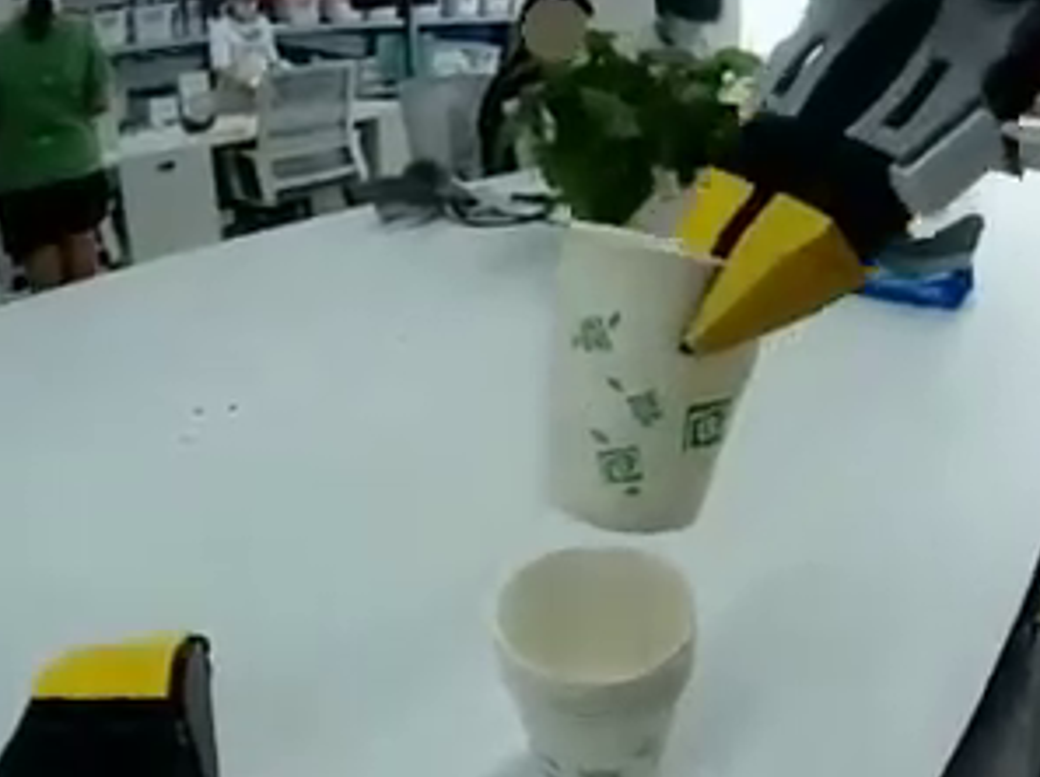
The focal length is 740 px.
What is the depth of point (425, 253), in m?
1.029
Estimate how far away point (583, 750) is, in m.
0.238
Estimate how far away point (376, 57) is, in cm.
422.7
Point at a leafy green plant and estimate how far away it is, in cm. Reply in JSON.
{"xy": [611, 120], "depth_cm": 83.1}
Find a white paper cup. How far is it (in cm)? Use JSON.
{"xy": [593, 624], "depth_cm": 24.8}
